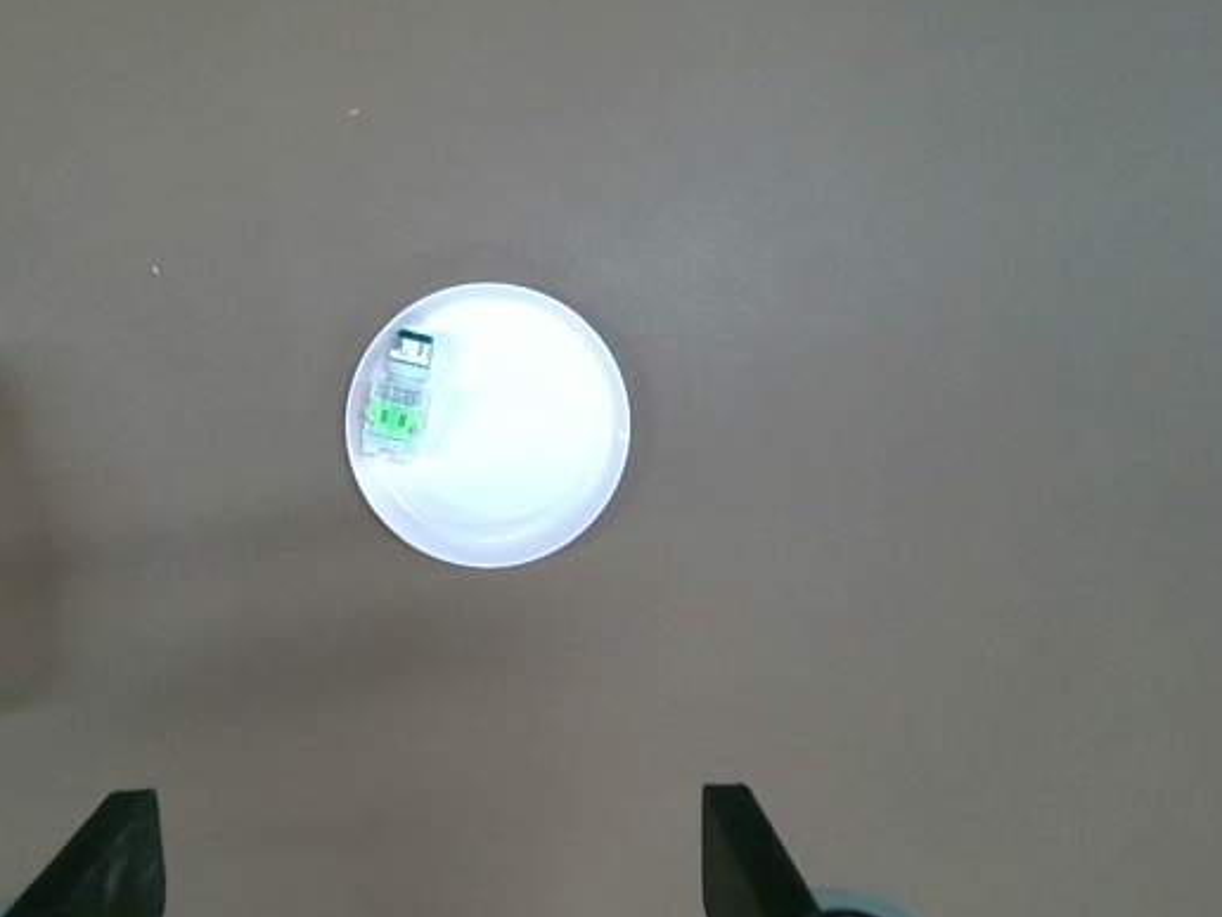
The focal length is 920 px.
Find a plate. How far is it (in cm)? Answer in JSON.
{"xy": [505, 467], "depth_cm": 60.9}
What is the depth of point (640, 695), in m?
0.625
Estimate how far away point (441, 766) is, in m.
0.634
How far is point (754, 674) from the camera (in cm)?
62.1
